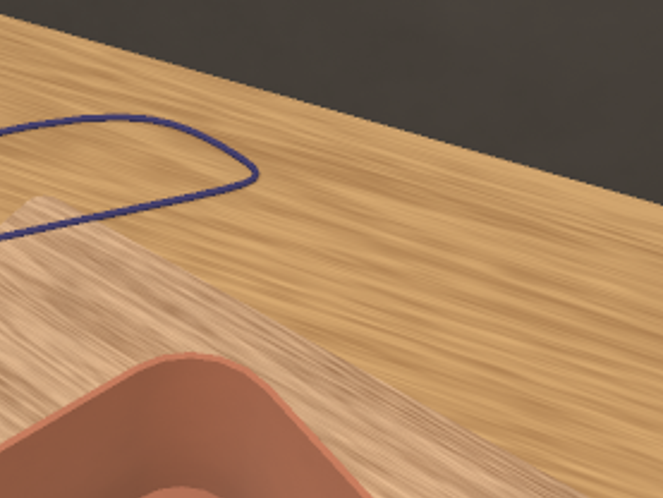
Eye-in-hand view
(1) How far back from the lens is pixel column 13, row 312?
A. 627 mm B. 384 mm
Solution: B
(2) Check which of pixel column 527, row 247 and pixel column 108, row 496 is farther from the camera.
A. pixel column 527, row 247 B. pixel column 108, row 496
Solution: A
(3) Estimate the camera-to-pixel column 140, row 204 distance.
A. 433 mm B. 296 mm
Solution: A
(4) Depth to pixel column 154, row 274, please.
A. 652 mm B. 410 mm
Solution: B
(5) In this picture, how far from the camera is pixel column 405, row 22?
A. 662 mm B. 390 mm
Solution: A
